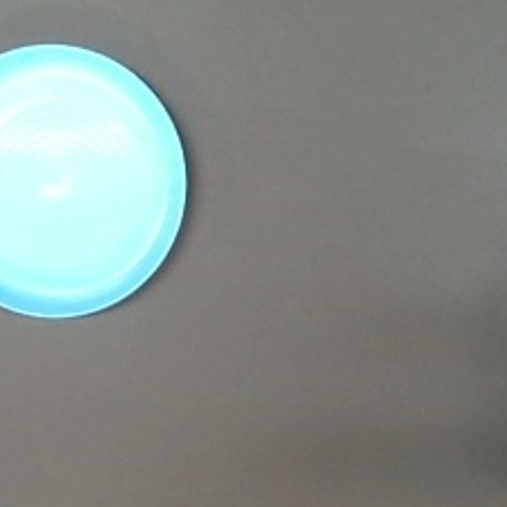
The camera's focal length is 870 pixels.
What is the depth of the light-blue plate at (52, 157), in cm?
59.0
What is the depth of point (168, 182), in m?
0.597
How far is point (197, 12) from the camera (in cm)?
58.7
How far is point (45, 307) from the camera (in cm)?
61.2
